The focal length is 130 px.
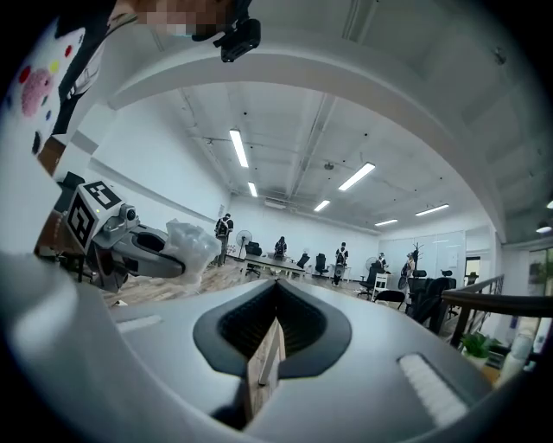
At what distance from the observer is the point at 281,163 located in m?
3.790

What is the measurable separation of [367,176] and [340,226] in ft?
9.298

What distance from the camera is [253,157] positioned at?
373.6cm

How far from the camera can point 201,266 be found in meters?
0.183

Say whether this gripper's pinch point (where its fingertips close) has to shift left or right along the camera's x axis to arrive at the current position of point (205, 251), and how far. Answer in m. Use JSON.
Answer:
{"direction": "left", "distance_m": 0.105}

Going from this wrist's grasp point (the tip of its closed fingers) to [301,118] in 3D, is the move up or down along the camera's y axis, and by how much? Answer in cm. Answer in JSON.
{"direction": "up", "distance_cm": 197.7}

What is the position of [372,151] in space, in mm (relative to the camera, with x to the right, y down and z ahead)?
(2400, -1607, 2624)

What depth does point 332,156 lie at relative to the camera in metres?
3.211

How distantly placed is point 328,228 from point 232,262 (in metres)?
4.442

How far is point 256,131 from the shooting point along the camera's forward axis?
271.2 centimetres

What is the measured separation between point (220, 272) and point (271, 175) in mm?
3549

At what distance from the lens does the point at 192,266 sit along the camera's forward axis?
0.579 feet

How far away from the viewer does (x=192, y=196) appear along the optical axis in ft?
11.381

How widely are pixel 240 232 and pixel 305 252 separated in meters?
3.038

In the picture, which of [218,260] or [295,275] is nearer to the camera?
[218,260]

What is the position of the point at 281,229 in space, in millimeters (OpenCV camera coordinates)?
(221, 590, 5800)

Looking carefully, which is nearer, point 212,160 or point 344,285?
point 212,160

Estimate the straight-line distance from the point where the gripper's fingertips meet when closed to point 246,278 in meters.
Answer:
3.966

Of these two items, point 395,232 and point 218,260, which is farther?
point 395,232

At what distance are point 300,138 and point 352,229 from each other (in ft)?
16.387

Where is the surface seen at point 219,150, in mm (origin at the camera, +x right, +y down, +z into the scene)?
(-1719, -1993, 3504)

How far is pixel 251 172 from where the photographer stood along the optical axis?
4604 millimetres

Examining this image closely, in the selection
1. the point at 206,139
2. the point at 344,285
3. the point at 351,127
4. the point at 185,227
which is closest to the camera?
the point at 185,227

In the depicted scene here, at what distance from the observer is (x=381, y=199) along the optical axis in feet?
14.825

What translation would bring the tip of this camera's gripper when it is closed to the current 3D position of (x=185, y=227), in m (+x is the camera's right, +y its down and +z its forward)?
(-0.139, -0.036, 0.079)

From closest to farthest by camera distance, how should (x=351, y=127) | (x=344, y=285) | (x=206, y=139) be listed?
(x=351, y=127), (x=206, y=139), (x=344, y=285)

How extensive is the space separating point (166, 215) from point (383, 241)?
852.1cm
